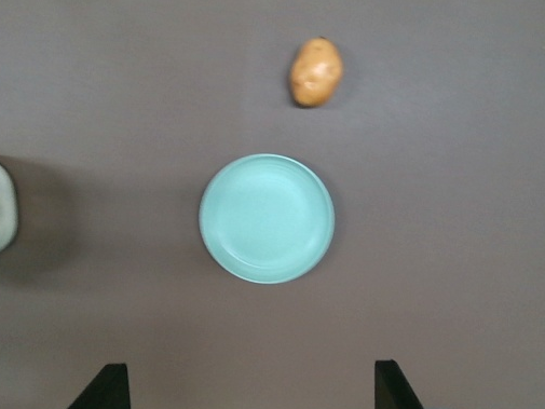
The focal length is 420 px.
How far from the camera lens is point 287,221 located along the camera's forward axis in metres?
0.637

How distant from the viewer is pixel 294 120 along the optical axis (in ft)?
2.035

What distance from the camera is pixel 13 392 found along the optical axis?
715 millimetres

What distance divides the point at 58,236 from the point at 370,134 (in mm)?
512

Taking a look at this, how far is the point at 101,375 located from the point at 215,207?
19.93 inches

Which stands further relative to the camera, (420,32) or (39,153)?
(39,153)

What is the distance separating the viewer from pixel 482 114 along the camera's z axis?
1.991 ft

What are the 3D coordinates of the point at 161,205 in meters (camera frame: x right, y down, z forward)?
(-0.172, 0.002, 0.650)

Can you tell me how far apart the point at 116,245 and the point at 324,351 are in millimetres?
379

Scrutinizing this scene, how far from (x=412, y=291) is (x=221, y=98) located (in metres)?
0.423

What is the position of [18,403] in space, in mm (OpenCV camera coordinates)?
(-441, 346, 718)

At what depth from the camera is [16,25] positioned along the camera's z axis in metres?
0.614

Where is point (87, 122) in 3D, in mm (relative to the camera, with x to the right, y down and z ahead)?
(-278, -123, 633)

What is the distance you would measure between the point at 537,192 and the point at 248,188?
0.441m

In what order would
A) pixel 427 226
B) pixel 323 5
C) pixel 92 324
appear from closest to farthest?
pixel 323 5 < pixel 427 226 < pixel 92 324

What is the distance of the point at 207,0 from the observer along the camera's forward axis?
59.8cm

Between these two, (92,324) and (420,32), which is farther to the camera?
(92,324)

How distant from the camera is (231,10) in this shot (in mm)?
598

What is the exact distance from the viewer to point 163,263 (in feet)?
2.183

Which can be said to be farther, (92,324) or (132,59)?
(92,324)

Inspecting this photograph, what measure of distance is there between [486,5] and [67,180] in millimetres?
669

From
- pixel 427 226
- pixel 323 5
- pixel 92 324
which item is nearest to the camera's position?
pixel 323 5

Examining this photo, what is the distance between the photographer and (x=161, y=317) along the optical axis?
681mm
